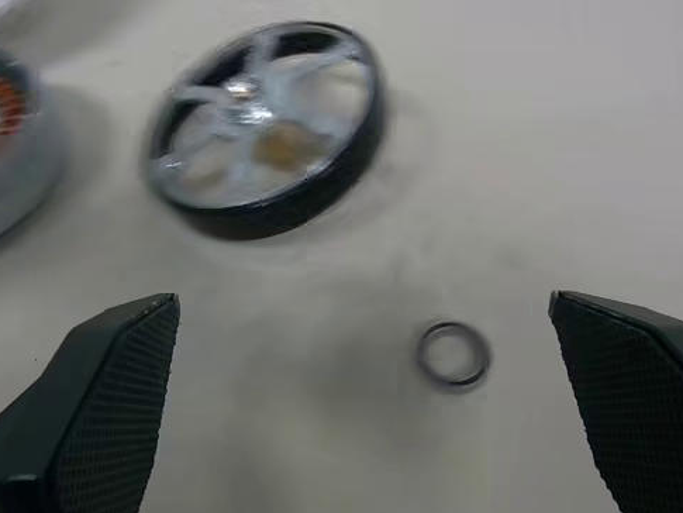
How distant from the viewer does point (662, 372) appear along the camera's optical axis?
0.243ft

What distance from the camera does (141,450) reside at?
79 mm

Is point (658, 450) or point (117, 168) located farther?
point (117, 168)

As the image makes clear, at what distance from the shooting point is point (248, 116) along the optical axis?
0.184 meters

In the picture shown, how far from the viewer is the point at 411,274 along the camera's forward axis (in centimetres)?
16.4

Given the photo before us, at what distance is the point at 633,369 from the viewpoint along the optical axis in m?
0.081

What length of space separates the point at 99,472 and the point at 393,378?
0.090 m

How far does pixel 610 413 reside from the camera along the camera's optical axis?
8.7 centimetres

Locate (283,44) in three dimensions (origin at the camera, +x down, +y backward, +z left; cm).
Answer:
(-7.3, -18.8, 2.0)

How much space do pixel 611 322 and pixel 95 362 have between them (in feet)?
0.241

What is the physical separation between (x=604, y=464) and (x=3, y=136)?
7.23 inches

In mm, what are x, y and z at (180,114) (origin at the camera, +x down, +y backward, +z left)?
(-49, -189, 56)

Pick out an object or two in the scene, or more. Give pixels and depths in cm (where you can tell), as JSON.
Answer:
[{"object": "rotor", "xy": [264, 120], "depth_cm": 18.3}, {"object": "small metal ring", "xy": [454, 353]}]

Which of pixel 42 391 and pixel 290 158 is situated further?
pixel 290 158

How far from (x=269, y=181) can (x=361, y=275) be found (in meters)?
0.045

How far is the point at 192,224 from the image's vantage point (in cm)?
17.4

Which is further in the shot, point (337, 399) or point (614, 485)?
point (337, 399)

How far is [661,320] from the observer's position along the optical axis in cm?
8.1
